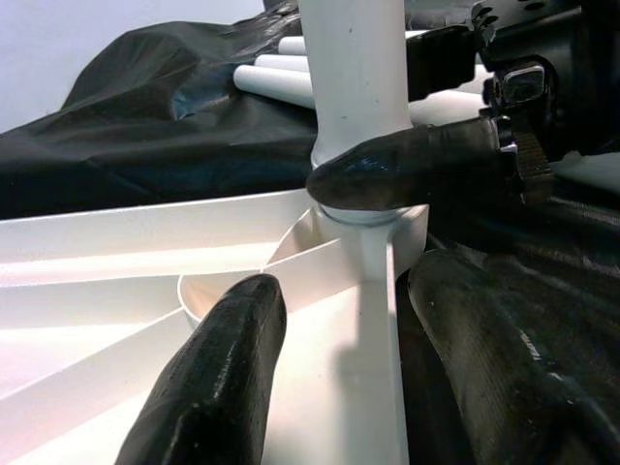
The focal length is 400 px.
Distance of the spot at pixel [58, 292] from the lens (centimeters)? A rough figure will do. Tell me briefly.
In this image, the depth of the spot at pixel [58, 292] is roughly 19 cm.
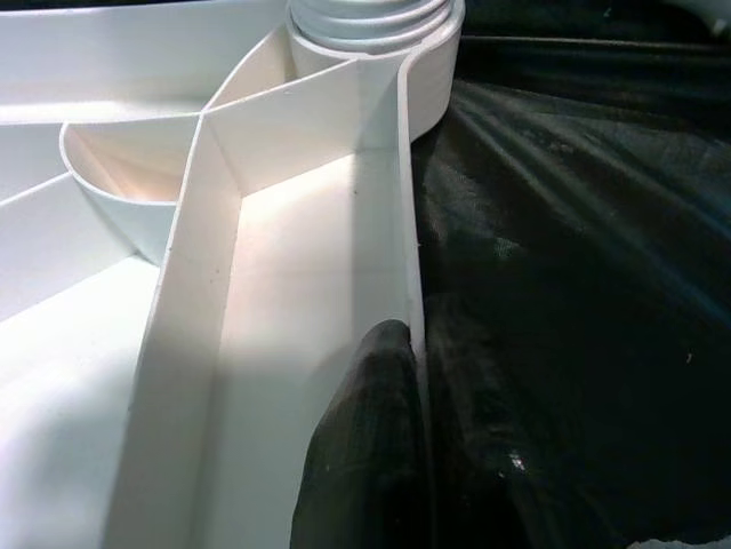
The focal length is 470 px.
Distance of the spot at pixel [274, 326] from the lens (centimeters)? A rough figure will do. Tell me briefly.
In this image, the depth of the spot at pixel [274, 326] is roughly 14 cm.
